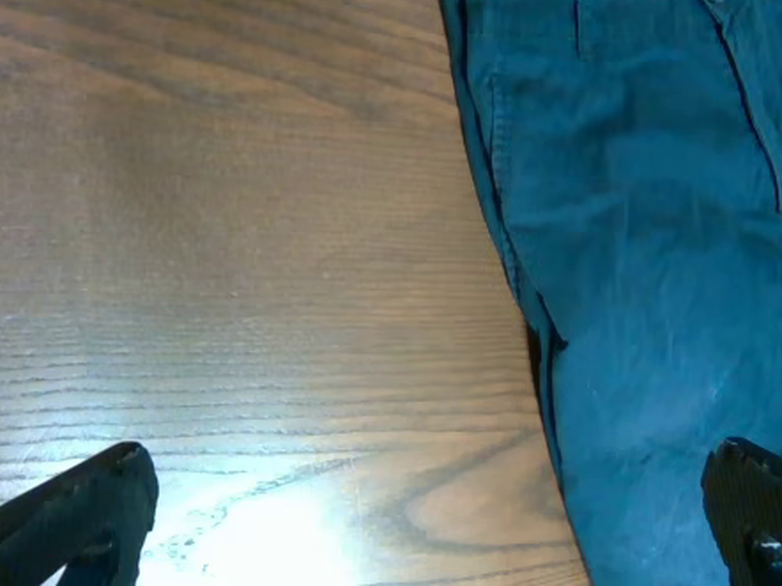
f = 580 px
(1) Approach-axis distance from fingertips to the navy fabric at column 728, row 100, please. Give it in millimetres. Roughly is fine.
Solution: Around 327 mm
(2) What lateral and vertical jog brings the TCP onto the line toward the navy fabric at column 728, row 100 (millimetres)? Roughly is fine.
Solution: 201 mm to the right and 4 mm up
